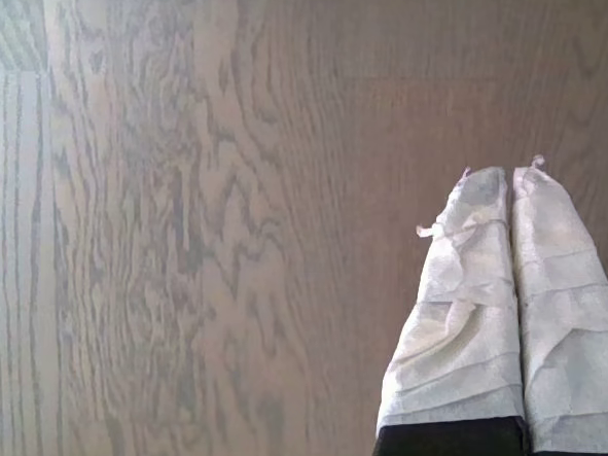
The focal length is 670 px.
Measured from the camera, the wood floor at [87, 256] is 26 in away.
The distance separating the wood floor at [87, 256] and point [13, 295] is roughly 3 in.
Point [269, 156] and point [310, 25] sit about 5 in from each other.
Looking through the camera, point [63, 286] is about 27 in away.
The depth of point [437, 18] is 22 in.
